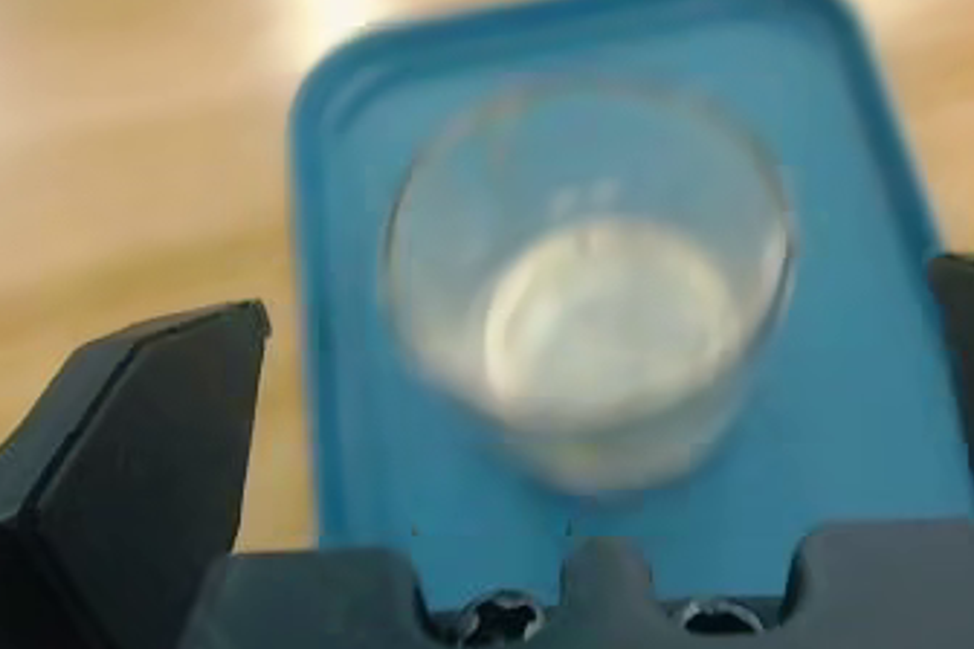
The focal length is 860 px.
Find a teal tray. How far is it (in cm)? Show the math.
Pixel: (845, 131)
Edges: (306, 354), (938, 248)
Size in pixels = √((938 - 306)² + (354 - 248)²) = 641 px
Physical size ≈ 17.0 cm
Depth = focal length × physical size / size in pixels = 860 × 17.0 / 641 = 22.8 cm
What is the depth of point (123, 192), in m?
0.261
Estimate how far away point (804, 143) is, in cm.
24.4
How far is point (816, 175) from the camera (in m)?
0.239
